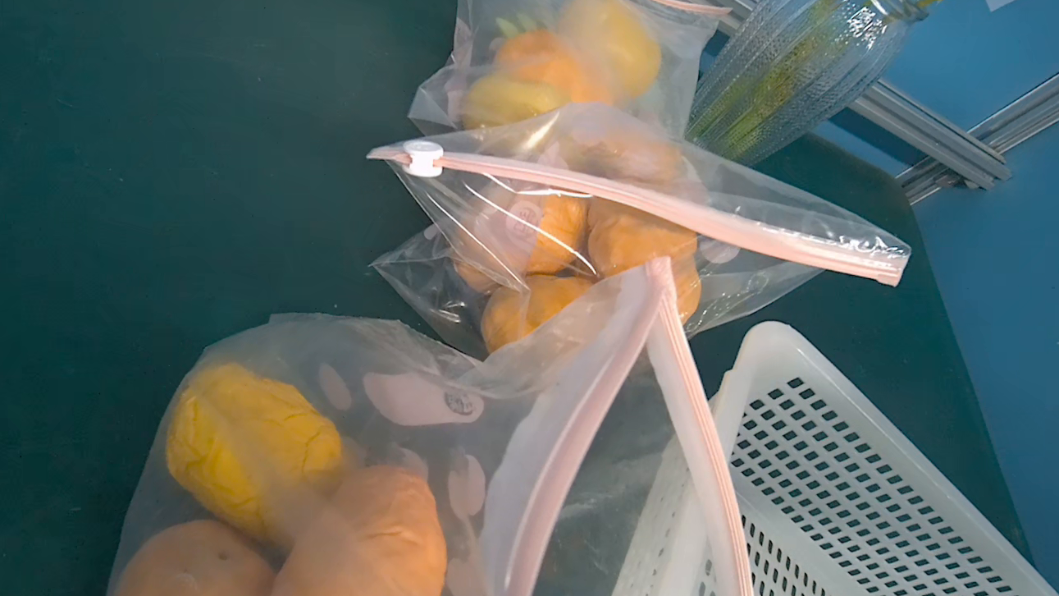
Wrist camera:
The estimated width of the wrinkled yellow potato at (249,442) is 6 centimeters.
